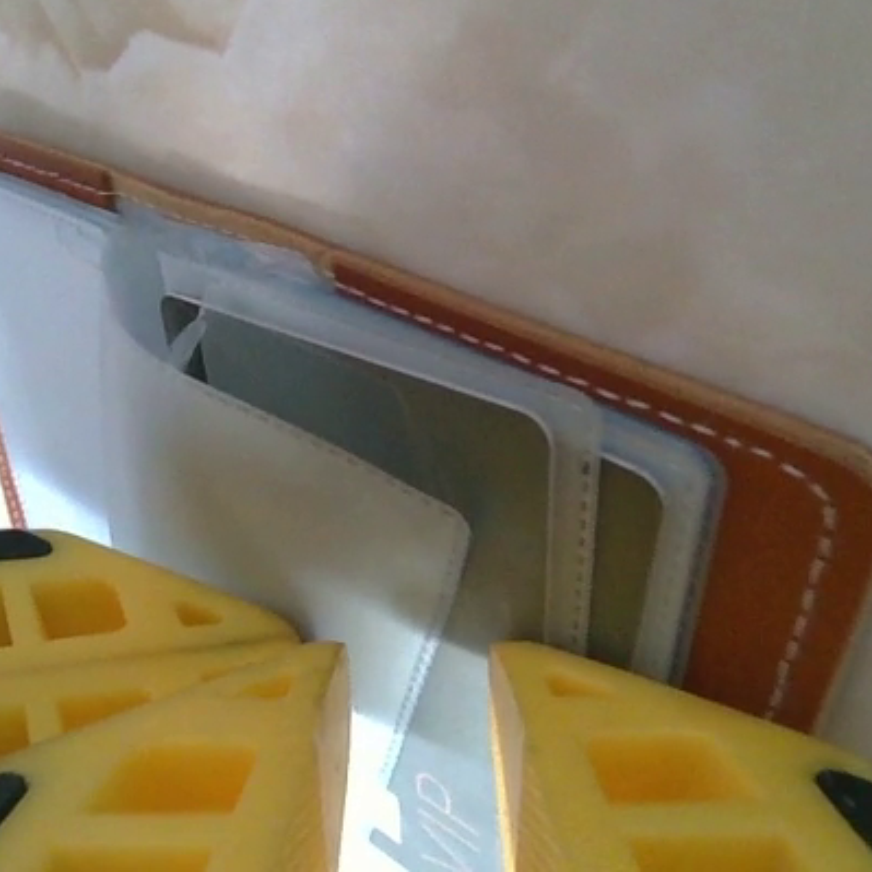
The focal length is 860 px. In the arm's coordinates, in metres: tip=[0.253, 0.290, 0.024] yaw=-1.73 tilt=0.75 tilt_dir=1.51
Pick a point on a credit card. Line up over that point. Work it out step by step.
Credit card: pixel (425, 811)
Going straight down, the gripper lands at: (464, 645)
Gap right in the picture ≈ -0.005 m
Gap up in the picture ≈ -0.035 m
Picture right, in the arm's axes = (cos(yaw), sin(yaw)) = (cos(-1.73), sin(-1.73)) = (-0.159, -0.987)
Picture up, in the arm's axes = (-sin(yaw), cos(yaw)) = (0.987, -0.159)
Move = gap right · picture right + gap up · picture up = -0.005 · (-0.159, -0.987) + (-0.035) · (0.987, -0.159) = (-0.034, 0.011) m
New position = tip + move = (0.253, 0.290) + (-0.034, 0.011) = (0.219, 0.301) m
Distance to move = √((-0.034)² + 0.011²) = 0.036 m
Lined up already (within 0.02 m)? 0.036 ≥ 0.02, so no
